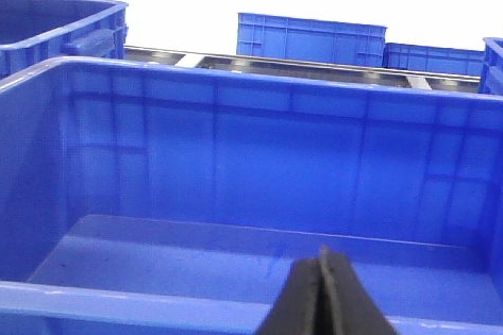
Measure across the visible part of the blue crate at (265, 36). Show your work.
Real span ≈ 42.0 cm
Opposite edges: (238, 33), (382, 47)
Apparent span = sqrt((382 - 238)^2 + (47 - 33)^2) = 145 px
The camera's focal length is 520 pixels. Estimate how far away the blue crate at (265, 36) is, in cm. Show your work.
Distance = focal length * real span / apparent span = 520 * 42.0 / 145 = 150.6 cm
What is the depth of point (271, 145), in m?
0.494
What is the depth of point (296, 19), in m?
1.509
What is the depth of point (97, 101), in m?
0.479
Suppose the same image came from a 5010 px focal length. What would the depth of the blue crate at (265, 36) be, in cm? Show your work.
Distance = focal length * real span / apparent span = 5010 * 42.0 / 145 = 1451.2 cm
